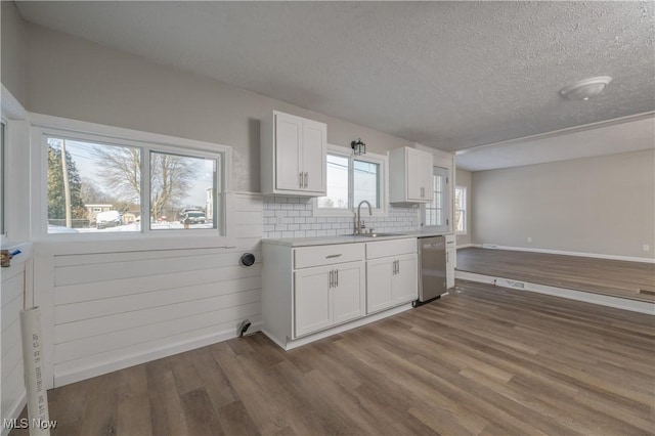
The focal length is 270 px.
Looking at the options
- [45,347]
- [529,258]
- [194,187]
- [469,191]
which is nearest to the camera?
[45,347]

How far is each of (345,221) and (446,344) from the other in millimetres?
1861

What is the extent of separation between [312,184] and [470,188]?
330 inches

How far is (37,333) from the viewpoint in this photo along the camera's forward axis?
1184 mm

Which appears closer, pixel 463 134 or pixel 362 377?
pixel 362 377

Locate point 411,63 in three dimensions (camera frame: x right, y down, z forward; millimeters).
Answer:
(743, -1356, 2338)

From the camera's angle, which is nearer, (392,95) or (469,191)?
(392,95)

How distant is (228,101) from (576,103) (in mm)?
3925

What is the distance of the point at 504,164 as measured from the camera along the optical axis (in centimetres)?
803

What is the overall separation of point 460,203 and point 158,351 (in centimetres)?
922

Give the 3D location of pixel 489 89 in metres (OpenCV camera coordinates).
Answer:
(1.71, -1.35, 2.79)

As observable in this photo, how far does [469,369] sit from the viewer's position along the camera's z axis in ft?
6.81

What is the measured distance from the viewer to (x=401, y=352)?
2.36m

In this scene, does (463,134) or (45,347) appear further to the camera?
(463,134)

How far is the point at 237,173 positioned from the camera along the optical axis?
2.72 m

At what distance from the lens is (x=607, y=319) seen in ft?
10.0

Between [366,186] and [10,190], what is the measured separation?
139 inches

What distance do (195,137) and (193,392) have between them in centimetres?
209

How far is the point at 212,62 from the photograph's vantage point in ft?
7.62

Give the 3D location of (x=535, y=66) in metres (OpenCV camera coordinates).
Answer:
(1.85, -1.35, 2.36)

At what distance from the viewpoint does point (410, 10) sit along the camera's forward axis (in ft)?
5.72

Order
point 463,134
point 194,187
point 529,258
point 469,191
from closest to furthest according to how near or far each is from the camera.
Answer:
point 194,187
point 463,134
point 529,258
point 469,191

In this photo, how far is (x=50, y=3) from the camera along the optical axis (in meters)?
1.69
